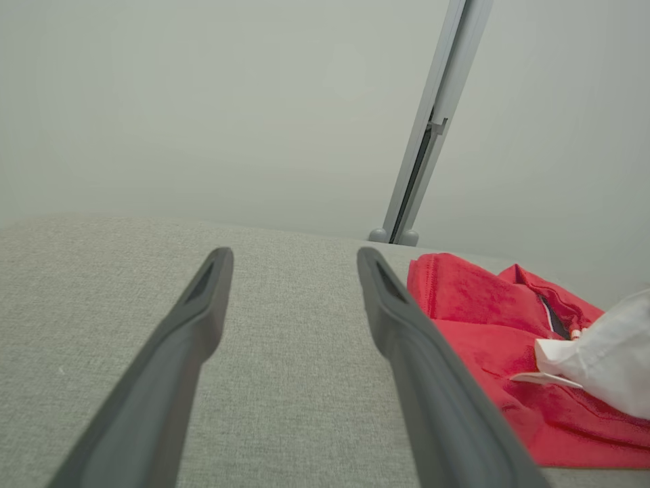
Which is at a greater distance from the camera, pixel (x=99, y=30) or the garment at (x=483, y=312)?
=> Pixel (x=99, y=30).
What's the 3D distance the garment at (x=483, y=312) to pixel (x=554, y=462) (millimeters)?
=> About 103 millimeters.
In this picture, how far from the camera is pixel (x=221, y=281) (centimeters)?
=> About 9.0 centimeters.
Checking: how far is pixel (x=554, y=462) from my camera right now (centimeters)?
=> About 21.0 centimeters.
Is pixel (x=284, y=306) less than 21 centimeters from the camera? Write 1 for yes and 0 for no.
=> 0
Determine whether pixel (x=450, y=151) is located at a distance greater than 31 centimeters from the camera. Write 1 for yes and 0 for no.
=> 1
